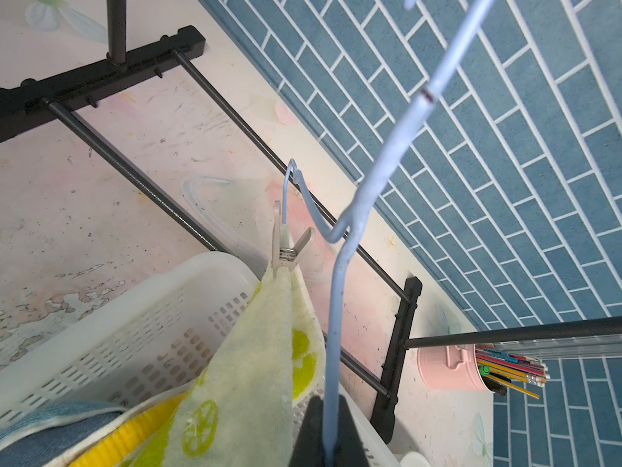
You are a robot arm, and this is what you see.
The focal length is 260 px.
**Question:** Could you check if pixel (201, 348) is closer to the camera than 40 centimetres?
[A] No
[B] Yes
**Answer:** B

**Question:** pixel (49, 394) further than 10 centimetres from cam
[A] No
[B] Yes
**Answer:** B

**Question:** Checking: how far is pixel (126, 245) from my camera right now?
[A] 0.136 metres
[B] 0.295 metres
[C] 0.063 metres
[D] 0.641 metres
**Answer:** B

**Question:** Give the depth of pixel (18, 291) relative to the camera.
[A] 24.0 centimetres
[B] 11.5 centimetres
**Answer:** A

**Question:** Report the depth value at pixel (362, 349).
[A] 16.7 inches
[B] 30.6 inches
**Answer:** A

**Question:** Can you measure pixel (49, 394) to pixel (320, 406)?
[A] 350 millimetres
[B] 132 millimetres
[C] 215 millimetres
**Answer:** C

